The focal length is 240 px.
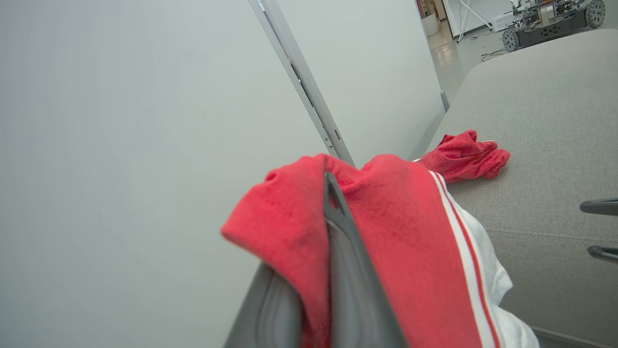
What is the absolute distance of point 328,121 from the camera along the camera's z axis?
30.01 inches

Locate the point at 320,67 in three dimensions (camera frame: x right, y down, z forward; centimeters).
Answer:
(3.5, -31.7, 74.6)

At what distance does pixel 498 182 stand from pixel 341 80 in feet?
1.818

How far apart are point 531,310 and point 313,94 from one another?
0.703 metres

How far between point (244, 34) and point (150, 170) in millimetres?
382

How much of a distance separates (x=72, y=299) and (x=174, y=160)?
274mm

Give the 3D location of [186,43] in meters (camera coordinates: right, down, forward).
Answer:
(-0.254, -0.254, 0.470)

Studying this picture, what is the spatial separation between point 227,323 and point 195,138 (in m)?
0.414

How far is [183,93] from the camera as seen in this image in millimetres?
467

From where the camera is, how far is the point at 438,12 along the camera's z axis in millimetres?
3807

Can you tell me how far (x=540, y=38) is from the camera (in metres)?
1.785

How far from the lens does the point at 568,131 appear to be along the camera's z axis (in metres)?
0.451

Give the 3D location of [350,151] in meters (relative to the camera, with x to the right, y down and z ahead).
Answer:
(0.144, -0.054, 0.825)

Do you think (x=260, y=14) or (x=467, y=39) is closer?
(x=260, y=14)

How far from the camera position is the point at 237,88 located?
551mm

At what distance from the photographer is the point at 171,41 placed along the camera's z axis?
1.478ft

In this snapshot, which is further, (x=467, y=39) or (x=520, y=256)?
(x=467, y=39)

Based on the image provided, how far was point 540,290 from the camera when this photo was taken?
0.364 m

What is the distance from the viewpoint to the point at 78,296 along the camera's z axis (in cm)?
35.0

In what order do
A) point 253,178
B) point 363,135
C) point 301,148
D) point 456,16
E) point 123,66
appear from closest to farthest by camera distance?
point 123,66 → point 253,178 → point 301,148 → point 363,135 → point 456,16

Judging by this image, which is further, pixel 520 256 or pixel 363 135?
pixel 363 135

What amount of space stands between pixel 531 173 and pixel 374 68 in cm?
68.4

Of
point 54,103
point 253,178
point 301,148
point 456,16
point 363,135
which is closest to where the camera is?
point 54,103
